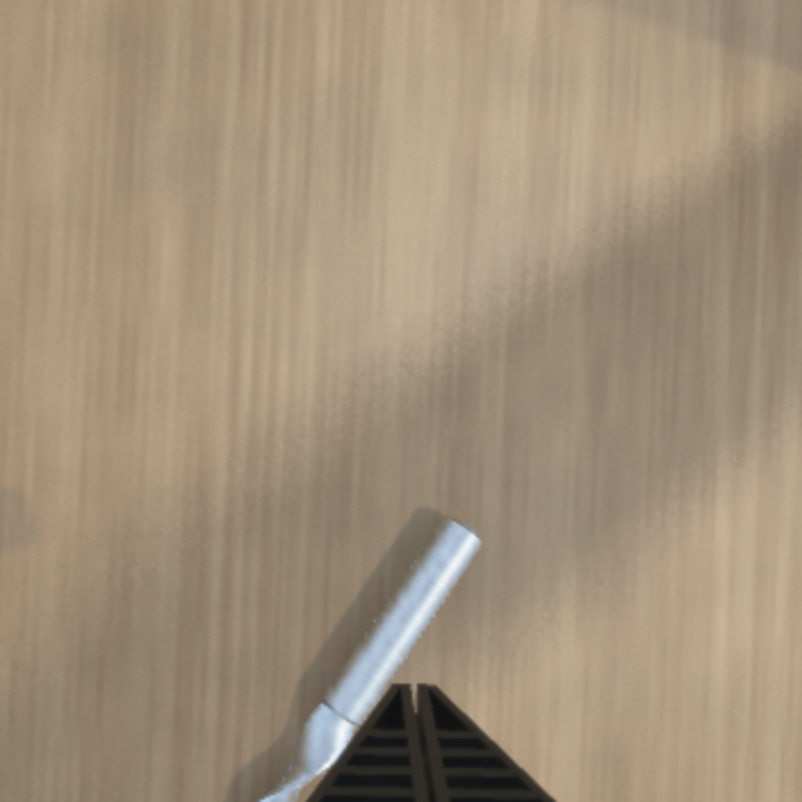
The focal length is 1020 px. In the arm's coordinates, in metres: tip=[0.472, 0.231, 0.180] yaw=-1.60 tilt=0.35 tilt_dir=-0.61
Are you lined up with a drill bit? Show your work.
Drill bit: at (336, 718)
Where the gripper would land: (318, 604)
Error right in the image ≈ 0.003 m
Error up in the image ≈ -0.023 m
Image right, in the arm's axes = (cos(yaw), sin(yaw)) = (cos(-1.60), sin(-1.60)) = (-0.029, -1.000)
Image up, in the arm's axes = (-sin(yaw), cos(yaw)) = (1.000, -0.029)
Move = error right × image right + error up × image up = 0.003 × (-0.029, -1.000) + (-0.023) × (1.000, -0.029) = (-0.023, -0.002) m
Goal = tip + move = (0.472, 0.231) + (-0.023, -0.002) = (0.449, 0.229) m
Length of the move = √((-0.023)² + (-0.002)²) = 0.023 m
Lined up (within 0.02 m)? 0.023 ≥ 0.02, so no
